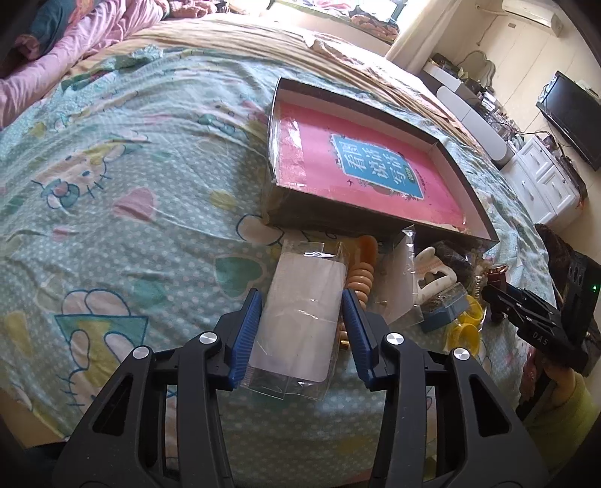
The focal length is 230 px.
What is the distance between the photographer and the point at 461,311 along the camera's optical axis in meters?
0.146

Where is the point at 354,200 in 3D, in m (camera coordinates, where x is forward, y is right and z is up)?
(0.214, 0.052, 0.037)

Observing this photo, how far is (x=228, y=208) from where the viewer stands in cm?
16.2

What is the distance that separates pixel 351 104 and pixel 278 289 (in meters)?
0.306

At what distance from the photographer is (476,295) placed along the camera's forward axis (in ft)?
0.634

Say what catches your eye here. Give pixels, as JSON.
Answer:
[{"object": "clear plastic sleeve", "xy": [301, 312]}]

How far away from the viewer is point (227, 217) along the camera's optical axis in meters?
0.157

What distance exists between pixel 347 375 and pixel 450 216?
0.852 ft

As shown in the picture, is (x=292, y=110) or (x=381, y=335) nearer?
(x=381, y=335)

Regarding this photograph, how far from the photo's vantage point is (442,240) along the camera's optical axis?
0.636 feet

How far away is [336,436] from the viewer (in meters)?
0.102

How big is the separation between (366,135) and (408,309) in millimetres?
274

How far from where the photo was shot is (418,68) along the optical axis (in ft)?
6.318

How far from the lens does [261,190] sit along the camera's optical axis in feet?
0.587

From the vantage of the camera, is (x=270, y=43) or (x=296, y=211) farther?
(x=270, y=43)

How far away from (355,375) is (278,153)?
201 millimetres

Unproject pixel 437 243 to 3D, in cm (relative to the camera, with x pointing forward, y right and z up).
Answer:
(19.3, 13.0, -0.4)

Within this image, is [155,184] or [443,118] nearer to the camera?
[155,184]
